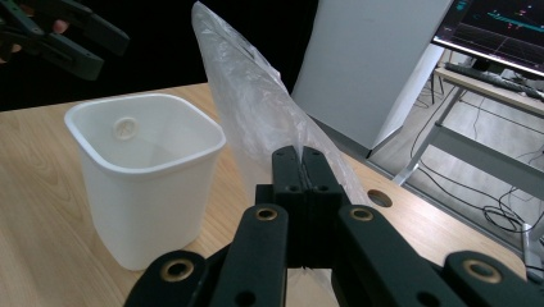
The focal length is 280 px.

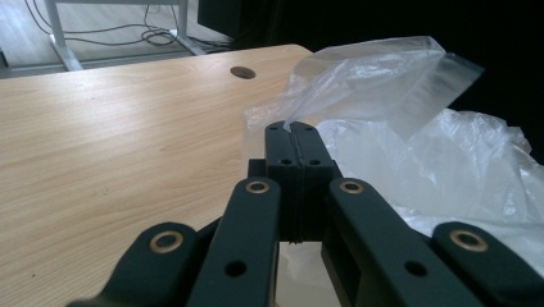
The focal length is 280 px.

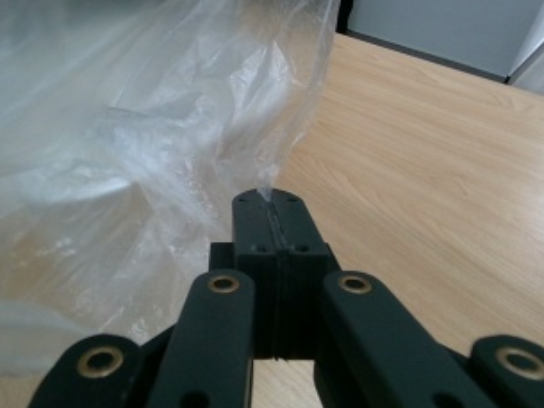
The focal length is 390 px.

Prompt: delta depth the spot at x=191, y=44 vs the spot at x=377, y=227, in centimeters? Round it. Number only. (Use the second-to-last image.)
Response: 192

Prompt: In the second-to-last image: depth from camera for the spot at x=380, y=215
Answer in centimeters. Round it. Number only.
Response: 7

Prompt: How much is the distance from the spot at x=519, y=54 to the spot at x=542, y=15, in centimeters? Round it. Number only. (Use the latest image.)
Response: 14

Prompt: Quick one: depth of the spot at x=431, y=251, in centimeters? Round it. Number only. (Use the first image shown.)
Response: 45

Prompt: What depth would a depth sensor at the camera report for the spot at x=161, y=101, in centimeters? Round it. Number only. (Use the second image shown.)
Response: 40

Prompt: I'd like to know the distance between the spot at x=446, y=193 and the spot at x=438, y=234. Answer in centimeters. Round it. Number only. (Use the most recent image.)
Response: 5

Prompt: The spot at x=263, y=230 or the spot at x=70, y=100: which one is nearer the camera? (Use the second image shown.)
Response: spot at x=263, y=230

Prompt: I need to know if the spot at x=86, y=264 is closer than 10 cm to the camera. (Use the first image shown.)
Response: no

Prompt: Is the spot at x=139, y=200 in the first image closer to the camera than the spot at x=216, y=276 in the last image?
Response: no

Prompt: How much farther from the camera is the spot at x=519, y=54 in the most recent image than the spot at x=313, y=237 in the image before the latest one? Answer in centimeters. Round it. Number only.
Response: 152

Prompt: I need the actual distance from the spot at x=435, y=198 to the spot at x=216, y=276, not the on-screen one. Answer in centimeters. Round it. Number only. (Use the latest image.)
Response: 31

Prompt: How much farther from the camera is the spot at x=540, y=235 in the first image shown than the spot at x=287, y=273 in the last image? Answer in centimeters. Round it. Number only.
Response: 149

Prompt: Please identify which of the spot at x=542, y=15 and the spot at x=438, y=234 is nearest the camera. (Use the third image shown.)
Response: spot at x=438, y=234

